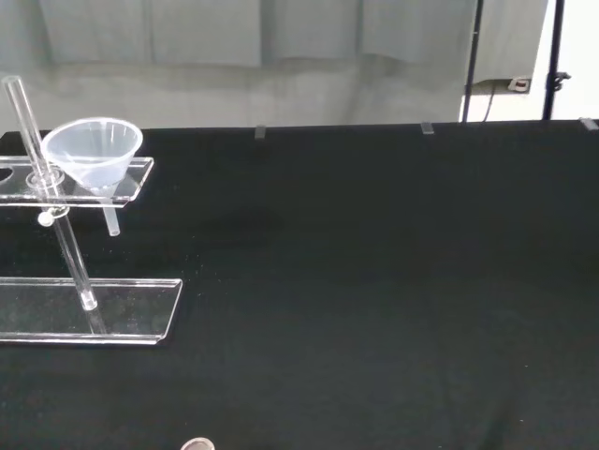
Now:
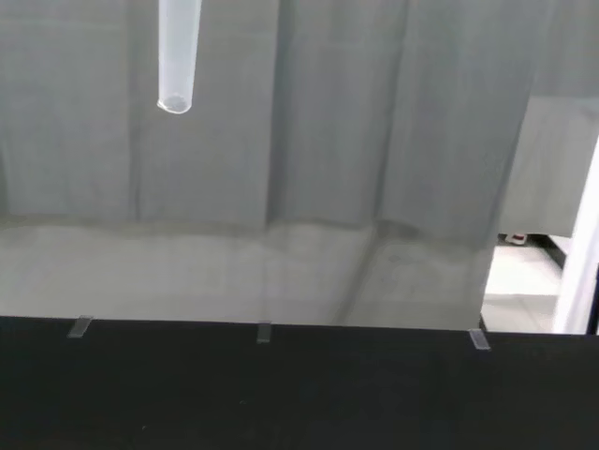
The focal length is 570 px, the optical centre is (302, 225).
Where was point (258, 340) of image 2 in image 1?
[255, 137]
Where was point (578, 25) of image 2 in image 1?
out of view
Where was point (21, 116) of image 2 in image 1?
out of view
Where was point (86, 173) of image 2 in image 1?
[110, 20]
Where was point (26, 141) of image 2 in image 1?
out of view
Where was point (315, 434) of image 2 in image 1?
[295, 183]
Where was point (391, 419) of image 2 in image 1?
[350, 173]
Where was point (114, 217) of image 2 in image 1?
[137, 57]
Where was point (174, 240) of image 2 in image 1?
[189, 77]
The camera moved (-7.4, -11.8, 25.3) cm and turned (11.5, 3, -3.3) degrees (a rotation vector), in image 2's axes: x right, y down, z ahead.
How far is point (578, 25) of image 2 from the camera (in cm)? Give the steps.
Same point in image 1: out of view, so can't triangulate
Estimated depth ≈ 101.6 cm
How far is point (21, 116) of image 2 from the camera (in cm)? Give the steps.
Same point in image 1: out of view, so can't triangulate
Estimated depth ≈ 95.9 cm
